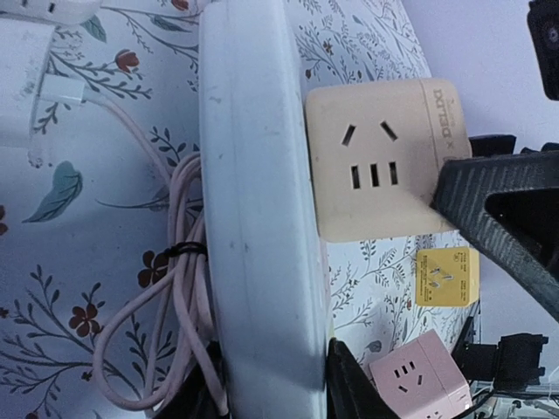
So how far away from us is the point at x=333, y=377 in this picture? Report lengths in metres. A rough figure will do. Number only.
0.08
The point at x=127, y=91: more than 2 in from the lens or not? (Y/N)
Y.
